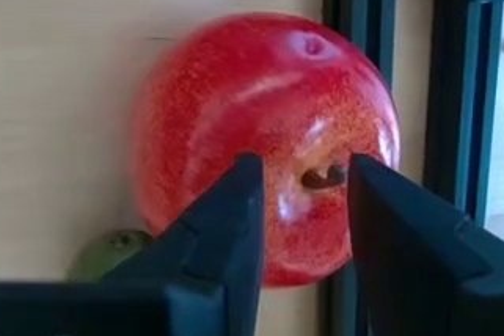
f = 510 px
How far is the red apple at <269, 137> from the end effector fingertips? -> It measures 0.8in.
